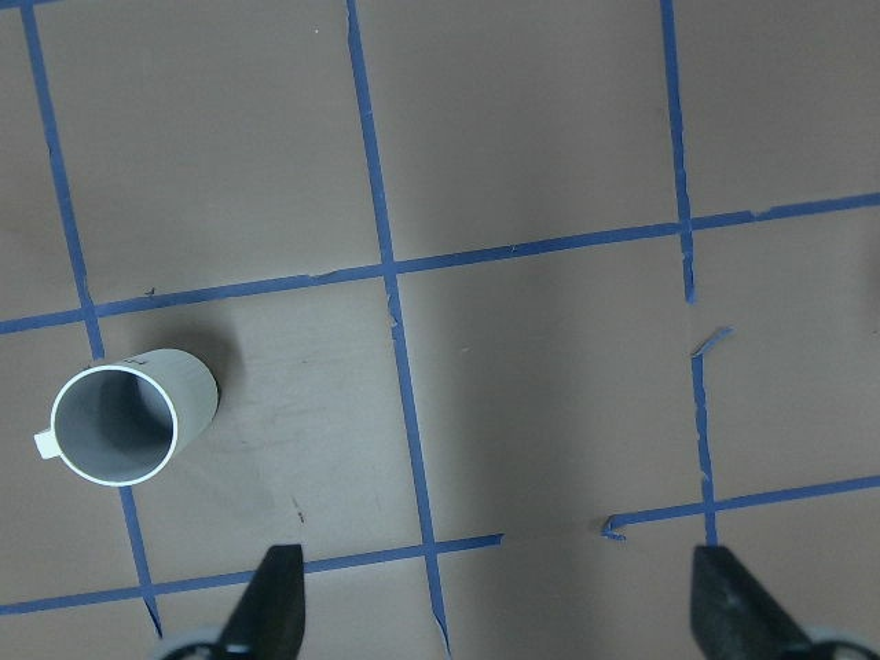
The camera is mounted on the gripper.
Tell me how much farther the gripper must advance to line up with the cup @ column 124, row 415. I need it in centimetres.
34.1 cm.
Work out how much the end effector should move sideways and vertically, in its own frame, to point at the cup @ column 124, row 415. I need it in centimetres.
26.9 cm to the left; 4.8 cm down.
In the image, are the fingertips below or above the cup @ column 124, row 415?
Below.
